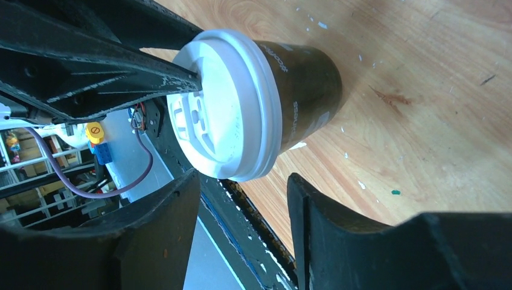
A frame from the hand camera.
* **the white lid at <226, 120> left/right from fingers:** left by 8 millimeters
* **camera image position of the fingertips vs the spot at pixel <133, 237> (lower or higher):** higher
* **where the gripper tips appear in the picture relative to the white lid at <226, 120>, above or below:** below
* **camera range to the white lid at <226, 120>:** 135 millimeters
